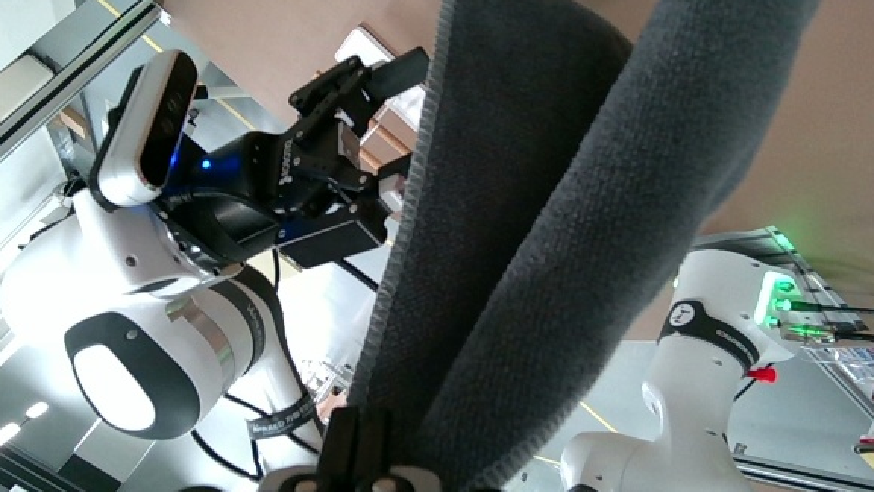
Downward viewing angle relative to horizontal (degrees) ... 22°
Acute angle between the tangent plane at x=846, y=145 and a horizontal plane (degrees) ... 0°
